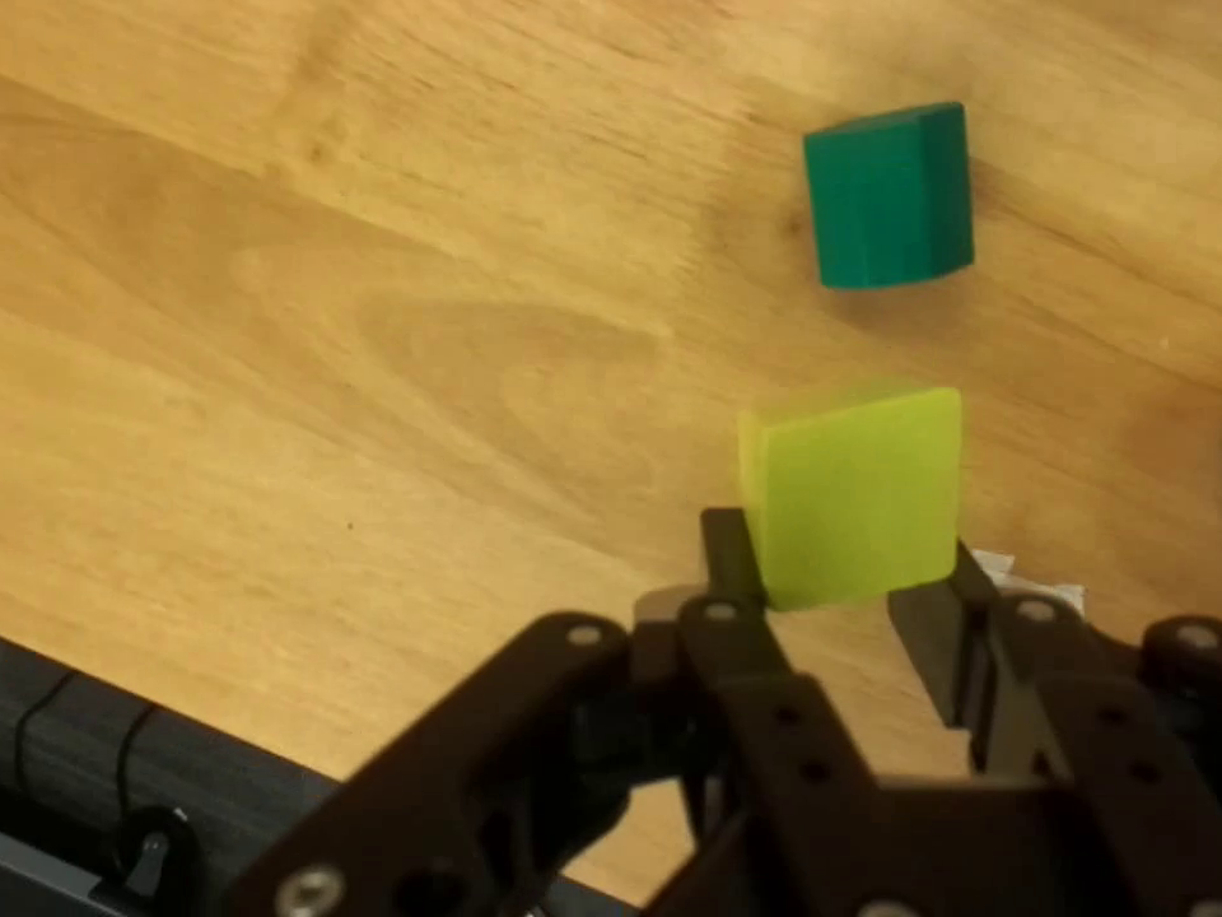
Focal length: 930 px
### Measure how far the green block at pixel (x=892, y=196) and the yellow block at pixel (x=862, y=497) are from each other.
Approximately 10.2 centimetres

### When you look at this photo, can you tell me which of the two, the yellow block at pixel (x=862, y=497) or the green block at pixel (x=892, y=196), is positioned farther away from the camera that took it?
The green block

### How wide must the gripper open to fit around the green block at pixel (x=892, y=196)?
Approximately 3.8 centimetres

